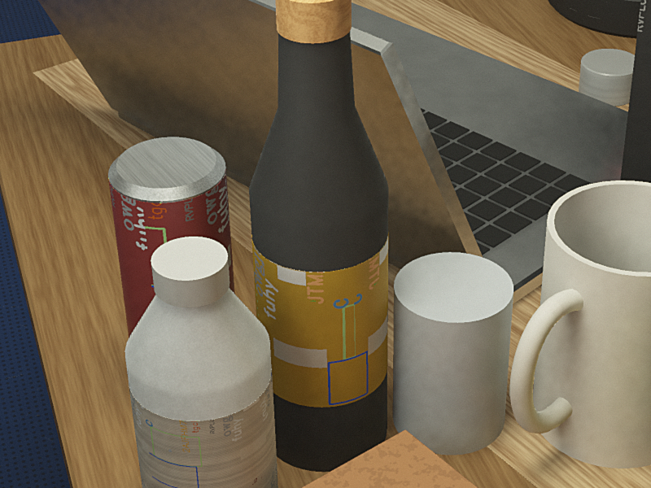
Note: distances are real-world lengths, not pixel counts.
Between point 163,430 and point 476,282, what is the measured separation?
0.166m

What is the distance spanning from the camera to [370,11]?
1.039m

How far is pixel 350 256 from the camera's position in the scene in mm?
586

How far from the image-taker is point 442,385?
2.085ft

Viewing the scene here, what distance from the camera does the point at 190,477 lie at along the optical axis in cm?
57.1

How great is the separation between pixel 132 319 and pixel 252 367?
4.73 inches

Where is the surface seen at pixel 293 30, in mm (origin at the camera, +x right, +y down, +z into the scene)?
(-13, -83, 542)

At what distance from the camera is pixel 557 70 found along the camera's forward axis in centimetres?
98.0

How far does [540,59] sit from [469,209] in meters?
0.226

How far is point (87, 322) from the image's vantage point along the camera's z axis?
0.750m

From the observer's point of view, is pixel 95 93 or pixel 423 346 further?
pixel 95 93

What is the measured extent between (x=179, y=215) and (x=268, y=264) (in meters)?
0.048

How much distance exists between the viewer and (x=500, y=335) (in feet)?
2.066

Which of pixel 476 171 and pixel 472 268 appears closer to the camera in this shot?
pixel 472 268

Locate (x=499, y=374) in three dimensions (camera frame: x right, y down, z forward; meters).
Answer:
(0.080, 0.060, 0.643)

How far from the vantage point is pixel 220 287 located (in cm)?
54.2

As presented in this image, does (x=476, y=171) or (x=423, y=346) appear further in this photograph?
(x=476, y=171)

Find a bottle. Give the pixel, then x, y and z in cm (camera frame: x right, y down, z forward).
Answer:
(321, 247), at (-0.2, 0.2, 58.0)
